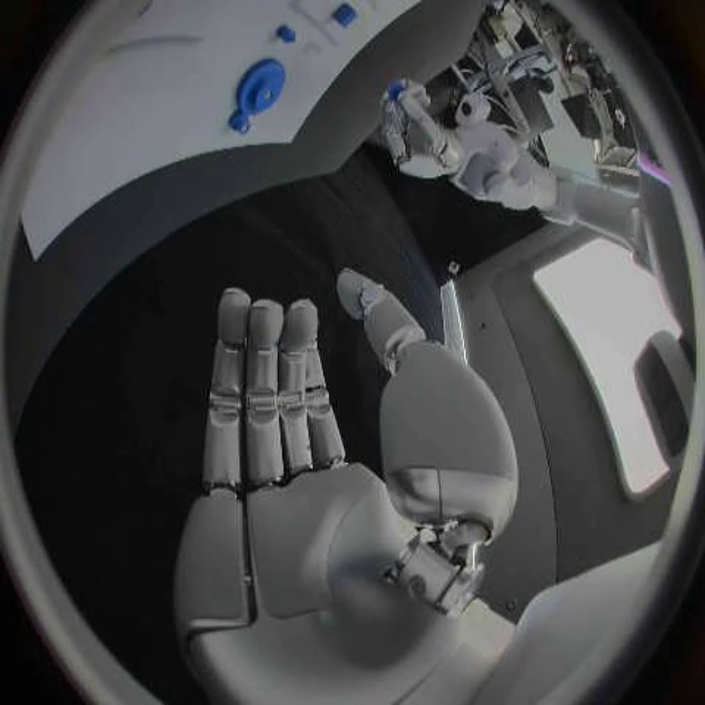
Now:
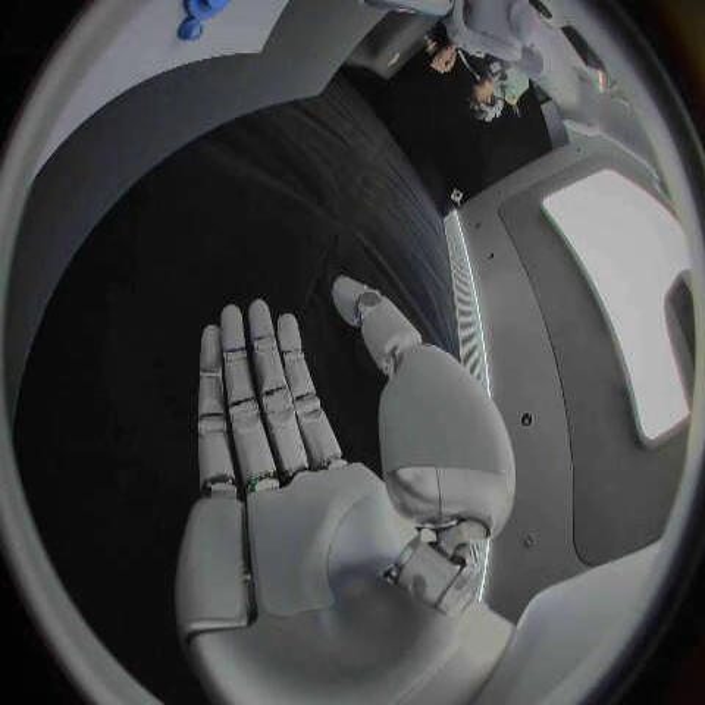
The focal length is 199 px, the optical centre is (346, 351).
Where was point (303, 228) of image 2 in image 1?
[309, 286]
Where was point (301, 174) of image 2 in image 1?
[313, 235]
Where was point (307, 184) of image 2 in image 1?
[317, 246]
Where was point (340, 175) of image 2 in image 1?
[347, 241]
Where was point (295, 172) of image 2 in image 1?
[308, 233]
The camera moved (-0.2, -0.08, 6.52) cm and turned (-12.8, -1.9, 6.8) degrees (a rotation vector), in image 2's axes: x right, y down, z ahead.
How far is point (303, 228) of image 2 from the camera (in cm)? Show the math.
Match in image 1: (309, 286)
Lens distortion: too large to triangulate
Depth by eye ~ 72.8 cm
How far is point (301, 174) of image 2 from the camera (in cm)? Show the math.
Match in image 1: (313, 235)
Lens distortion: too large to triangulate
Depth by eye ~ 76.7 cm
